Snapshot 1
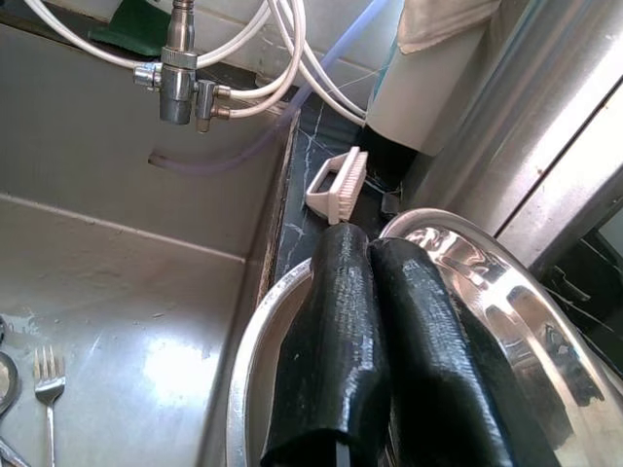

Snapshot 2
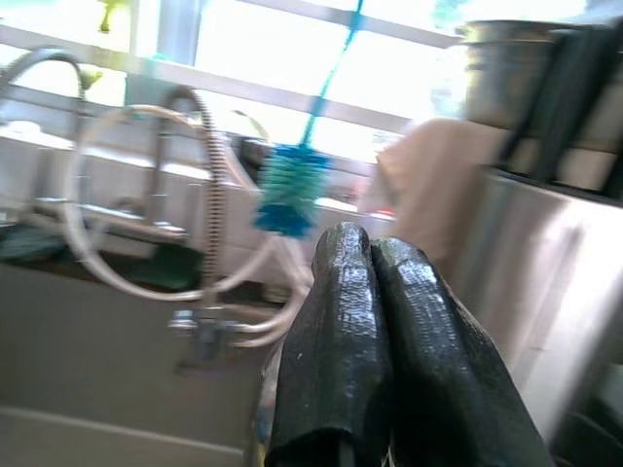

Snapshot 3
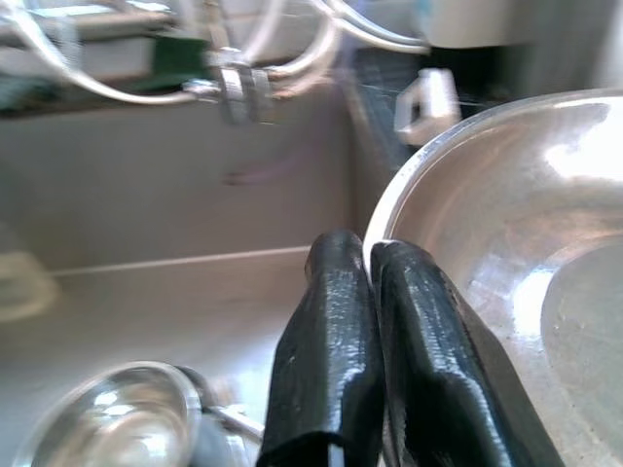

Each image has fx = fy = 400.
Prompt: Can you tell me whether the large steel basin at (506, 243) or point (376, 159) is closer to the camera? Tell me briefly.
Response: The large steel basin at (506, 243).

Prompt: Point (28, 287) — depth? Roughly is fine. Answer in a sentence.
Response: It's 460 millimeters away.

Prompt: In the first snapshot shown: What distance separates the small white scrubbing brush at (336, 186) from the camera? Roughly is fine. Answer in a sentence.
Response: That's 264 millimeters.

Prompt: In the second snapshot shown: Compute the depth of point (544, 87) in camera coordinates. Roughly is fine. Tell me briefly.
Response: Somewhere near 289 millimeters.

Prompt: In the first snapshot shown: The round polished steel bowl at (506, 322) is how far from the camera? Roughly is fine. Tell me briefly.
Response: Estimated at 201 millimeters.

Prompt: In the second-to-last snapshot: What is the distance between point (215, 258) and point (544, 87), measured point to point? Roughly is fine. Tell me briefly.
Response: Somewhere around 302 millimeters.

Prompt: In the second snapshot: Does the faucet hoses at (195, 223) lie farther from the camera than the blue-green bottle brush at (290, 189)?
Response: Yes

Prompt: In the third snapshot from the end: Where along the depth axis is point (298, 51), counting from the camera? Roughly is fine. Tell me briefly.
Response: Approximately 302 millimeters.

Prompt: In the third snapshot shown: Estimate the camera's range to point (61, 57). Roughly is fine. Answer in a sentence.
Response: Its depth is about 342 millimeters.

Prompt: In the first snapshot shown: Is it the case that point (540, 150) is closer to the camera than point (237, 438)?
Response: No

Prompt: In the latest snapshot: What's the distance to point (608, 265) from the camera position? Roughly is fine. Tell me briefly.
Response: Somewhere near 135 millimeters.

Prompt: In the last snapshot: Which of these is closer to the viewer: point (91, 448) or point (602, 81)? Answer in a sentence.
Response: Point (602, 81) is the nearer one.

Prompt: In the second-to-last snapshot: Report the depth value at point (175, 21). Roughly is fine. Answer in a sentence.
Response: I'd estimate 501 millimeters.

